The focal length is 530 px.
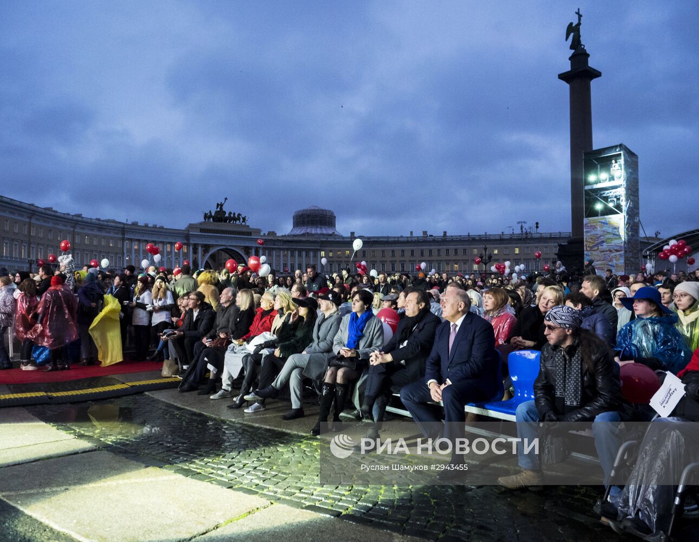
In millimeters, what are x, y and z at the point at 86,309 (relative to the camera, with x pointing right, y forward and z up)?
(-5327, 10703, -774)

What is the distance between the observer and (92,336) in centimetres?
1052

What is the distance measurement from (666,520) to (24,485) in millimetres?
4621

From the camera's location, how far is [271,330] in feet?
26.5

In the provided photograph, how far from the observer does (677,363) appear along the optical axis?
5.03 meters

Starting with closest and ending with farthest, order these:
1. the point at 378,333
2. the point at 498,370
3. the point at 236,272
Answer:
the point at 498,370, the point at 378,333, the point at 236,272

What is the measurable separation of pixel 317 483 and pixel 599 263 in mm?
33379

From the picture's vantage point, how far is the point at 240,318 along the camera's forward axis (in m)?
8.55

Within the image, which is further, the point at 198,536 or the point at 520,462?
the point at 520,462

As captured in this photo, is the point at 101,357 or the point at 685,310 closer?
the point at 685,310

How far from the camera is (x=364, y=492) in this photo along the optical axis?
4.12m

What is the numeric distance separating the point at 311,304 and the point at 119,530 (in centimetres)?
445

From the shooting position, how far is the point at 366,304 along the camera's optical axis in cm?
658

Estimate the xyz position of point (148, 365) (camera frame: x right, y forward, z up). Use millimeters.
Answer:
(-4066, 10680, -1902)

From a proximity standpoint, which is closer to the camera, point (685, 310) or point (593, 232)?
point (685, 310)

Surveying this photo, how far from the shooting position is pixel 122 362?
10.9m

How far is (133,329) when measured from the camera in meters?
12.2

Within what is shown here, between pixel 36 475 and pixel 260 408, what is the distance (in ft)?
9.85

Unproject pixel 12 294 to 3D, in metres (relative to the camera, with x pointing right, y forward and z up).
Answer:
(-6.54, 10.24, -0.45)

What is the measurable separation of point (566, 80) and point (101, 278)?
3600 centimetres

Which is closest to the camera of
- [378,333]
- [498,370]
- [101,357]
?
[498,370]

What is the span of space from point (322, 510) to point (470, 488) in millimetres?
1267

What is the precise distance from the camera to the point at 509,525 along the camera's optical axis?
353 centimetres
